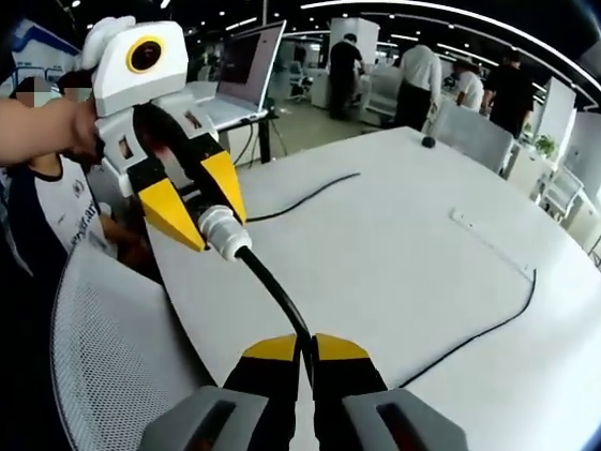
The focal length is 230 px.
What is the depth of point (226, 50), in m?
0.574
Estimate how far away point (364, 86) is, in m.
2.939
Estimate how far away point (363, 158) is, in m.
0.660
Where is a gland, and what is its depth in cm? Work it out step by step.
Location: (220, 227)
Edges: (209, 245), (238, 222)
Apparent size = sqrt((238 - 209)**2 + (245 - 222)**2) = 37 px
Actual size ~ 1.9 cm
Depth = focal length * actual size / apparent size = 230 * 1.9 / 37 = 11.8 cm
